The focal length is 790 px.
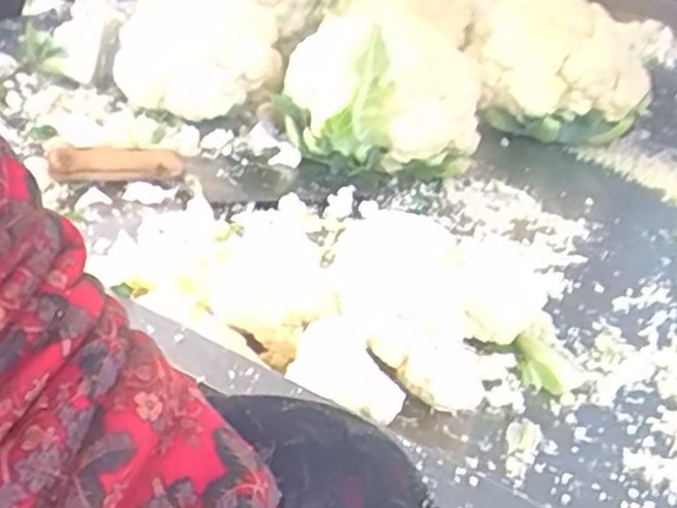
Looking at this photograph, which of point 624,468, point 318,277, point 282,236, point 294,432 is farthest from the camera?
point 282,236

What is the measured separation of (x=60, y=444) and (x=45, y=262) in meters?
0.071

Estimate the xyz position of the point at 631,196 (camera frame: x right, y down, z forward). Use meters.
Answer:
(0.309, -0.061, 0.840)

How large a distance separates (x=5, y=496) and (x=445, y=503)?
0.222 meters

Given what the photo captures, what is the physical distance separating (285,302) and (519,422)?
177 millimetres

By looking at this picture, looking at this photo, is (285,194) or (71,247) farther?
(285,194)

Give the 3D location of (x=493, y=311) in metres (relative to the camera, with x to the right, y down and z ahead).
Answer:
(0.117, 0.043, 0.602)

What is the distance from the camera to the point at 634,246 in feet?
2.468

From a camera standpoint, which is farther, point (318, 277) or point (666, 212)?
point (666, 212)

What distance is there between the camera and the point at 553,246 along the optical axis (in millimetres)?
728

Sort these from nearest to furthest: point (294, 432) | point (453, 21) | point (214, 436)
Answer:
point (214, 436)
point (294, 432)
point (453, 21)

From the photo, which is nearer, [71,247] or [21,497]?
[21,497]

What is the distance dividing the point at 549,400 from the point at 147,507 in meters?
0.369

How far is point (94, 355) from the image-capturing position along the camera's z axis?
0.908 feet

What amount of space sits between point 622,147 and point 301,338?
1.897 ft

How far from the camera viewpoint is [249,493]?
10.68 inches

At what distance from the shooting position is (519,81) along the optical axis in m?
0.864

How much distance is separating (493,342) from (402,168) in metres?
0.249

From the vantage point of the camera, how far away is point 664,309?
67.5 cm

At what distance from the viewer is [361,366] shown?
52.7 centimetres

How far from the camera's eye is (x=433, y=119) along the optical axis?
73.3cm

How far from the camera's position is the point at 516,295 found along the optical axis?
635 millimetres

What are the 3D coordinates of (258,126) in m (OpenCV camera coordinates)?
(-0.083, -0.133, 0.828)
